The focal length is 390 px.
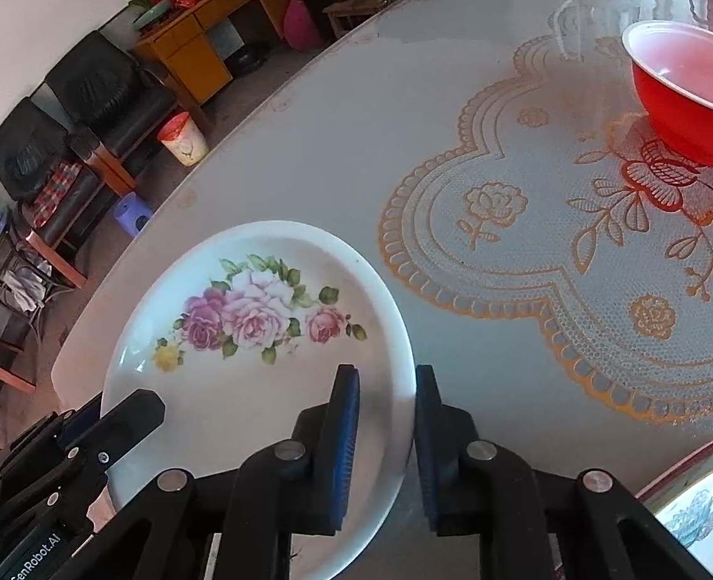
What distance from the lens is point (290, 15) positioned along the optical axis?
2123 millimetres

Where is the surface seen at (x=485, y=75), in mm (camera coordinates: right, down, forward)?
(94, -159, 241)

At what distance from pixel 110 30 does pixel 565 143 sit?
2957 millimetres

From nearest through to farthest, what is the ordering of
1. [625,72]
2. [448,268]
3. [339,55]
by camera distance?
[448,268] < [625,72] < [339,55]

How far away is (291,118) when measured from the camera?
298 millimetres

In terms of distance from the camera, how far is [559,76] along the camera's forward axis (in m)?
0.217

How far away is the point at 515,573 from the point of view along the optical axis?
0.148 ft

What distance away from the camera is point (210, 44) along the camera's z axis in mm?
2067

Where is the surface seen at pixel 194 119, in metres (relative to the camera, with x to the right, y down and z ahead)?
(-1.081, -1.099, 2.198)

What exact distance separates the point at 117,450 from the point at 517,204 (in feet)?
0.723

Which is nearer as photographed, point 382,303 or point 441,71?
point 382,303

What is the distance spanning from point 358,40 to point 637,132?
0.965 feet

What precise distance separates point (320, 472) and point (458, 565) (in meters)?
0.082

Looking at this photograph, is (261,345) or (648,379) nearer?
(648,379)

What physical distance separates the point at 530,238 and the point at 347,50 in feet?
0.966

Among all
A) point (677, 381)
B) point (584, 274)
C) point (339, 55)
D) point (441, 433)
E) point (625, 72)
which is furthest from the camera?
point (339, 55)

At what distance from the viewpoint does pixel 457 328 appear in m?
0.159

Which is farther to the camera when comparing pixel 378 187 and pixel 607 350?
pixel 378 187

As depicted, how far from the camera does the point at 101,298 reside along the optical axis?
0.915 ft

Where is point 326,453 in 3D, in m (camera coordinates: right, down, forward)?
(-0.007, 0.038, 0.084)

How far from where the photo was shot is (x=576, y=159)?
17.8cm

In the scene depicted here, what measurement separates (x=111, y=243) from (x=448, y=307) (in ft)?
8.130

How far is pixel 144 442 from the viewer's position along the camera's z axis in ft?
0.495
